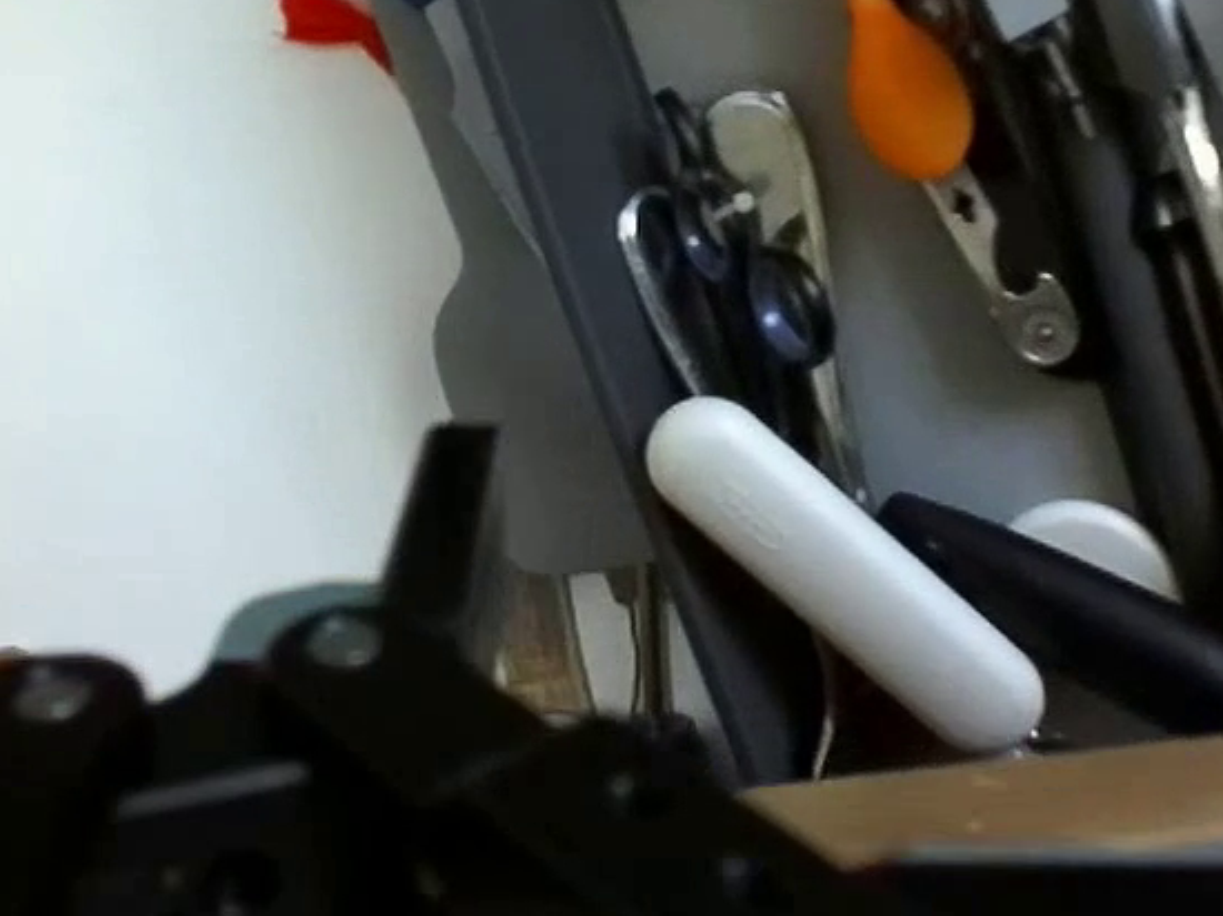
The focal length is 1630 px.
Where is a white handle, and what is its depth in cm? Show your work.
Position in the image: (750, 492)
Endpoints: (662, 415), (1026, 735)
Apparent size = sqrt((1026 - 662)^2 + (735 - 415)^2) = 485 px
Actual size ≈ 11.0 cm
Depth = focal length * actual size / apparent size = 1630 * 11.0 / 485 = 37.0 cm
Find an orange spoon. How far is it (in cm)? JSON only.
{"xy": [908, 81], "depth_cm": 34.5}
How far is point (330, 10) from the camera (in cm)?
42.5
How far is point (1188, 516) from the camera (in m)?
0.367
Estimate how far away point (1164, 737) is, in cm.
37.6
